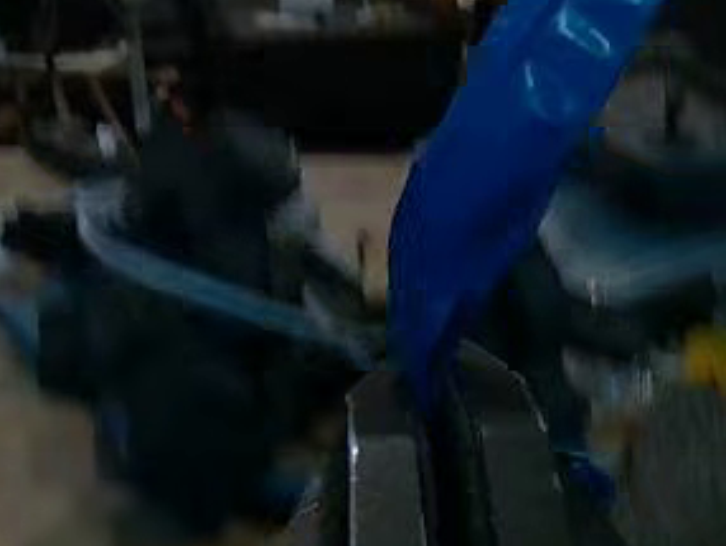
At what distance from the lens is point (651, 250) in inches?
16.34

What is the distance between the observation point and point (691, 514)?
27.3cm

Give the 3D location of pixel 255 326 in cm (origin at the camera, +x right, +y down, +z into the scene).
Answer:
(-2.9, 1.4, 28.0)

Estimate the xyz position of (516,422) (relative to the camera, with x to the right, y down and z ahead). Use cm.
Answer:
(1.3, 1.2, 8.6)

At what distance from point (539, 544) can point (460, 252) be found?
0.02m

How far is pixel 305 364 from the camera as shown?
0.29 m

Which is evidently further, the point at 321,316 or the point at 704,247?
the point at 704,247

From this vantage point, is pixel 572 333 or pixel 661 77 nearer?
pixel 572 333

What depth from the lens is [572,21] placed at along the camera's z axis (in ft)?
0.28

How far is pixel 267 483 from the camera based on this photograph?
304 mm

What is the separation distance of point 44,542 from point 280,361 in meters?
0.10

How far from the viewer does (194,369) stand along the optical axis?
276 millimetres

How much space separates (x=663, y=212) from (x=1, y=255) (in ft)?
0.97

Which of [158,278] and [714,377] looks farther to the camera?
[714,377]

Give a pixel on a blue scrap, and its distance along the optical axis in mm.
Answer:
[511,148], 83 mm

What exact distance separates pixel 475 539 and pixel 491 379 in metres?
0.02

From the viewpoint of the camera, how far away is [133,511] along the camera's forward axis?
0.34 m

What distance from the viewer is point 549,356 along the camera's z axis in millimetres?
308
